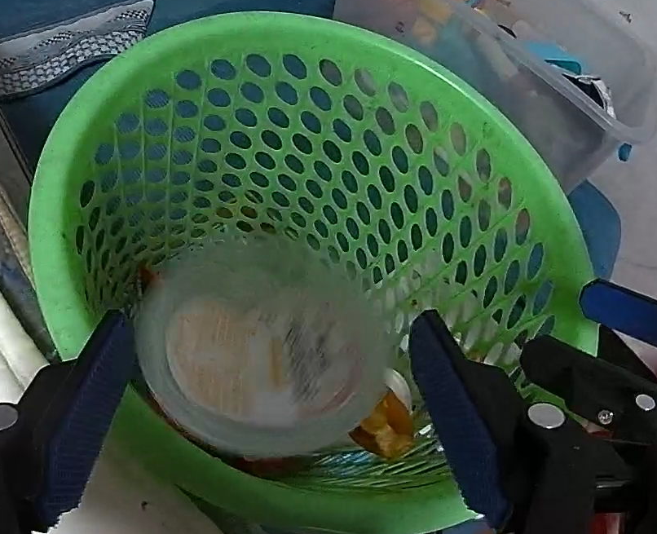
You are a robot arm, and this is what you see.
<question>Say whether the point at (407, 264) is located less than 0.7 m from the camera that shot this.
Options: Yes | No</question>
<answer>Yes</answer>
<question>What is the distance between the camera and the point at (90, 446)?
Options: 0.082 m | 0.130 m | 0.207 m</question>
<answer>0.082 m</answer>
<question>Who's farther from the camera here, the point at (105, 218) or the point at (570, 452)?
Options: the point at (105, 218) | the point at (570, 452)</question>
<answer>the point at (105, 218)</answer>
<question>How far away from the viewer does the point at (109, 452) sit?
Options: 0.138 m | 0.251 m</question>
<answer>0.138 m</answer>
